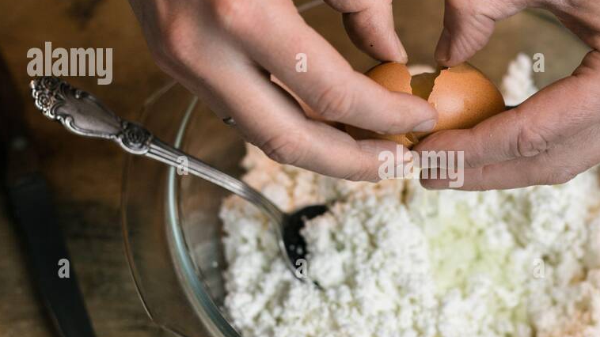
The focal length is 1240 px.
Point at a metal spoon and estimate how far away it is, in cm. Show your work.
Pixel: (157, 149)
Opposite edges: (31, 81), (305, 242)
Apparent size = √((305 - 31)² + (242 - 81)²) = 318 px
Physical size ≈ 14.1 cm
Depth = focal length · physical size / apparent size = 1240 · 14.1 / 318 = 55.0 cm
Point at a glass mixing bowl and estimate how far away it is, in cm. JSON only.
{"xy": [195, 250], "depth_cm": 58.2}
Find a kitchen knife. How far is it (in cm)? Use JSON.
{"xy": [36, 212], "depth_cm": 61.8}
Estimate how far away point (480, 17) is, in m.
0.477
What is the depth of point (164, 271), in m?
0.546
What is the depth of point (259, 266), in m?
0.578
